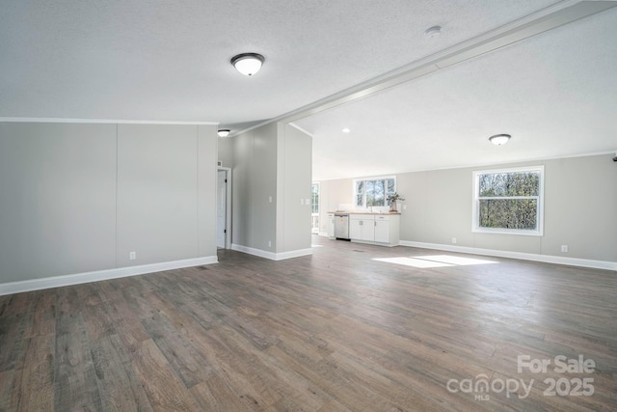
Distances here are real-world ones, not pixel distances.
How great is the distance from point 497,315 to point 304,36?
3.30m

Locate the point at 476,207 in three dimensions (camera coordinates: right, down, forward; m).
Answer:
(4.11, 0.05, 6.56)

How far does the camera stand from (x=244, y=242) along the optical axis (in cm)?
620

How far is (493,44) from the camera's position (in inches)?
103

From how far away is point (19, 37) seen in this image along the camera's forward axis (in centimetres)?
195

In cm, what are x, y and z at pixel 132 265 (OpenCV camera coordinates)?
(-274, 93, 418)

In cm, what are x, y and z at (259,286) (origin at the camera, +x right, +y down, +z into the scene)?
(-67, 110, 368)

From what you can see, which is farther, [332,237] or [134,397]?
[332,237]

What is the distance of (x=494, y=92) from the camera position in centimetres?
361

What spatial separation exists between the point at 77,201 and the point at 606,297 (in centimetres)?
710

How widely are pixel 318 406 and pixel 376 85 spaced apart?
3.40 metres

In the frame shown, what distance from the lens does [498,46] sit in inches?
104

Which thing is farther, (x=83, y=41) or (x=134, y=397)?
(x=83, y=41)

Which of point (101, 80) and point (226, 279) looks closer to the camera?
point (101, 80)

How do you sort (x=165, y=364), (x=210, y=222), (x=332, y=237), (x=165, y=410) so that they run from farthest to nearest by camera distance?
(x=332, y=237) > (x=210, y=222) > (x=165, y=364) > (x=165, y=410)

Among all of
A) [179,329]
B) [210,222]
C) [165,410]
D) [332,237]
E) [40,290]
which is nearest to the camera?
[165,410]

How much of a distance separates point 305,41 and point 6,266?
448cm

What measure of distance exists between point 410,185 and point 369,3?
6.30m

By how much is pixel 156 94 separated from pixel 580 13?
421 centimetres

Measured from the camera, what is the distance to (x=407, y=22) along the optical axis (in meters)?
2.28

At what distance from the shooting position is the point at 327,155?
7398 mm

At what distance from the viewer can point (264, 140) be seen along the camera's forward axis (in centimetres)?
564

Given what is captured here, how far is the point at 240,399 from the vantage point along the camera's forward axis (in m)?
1.53
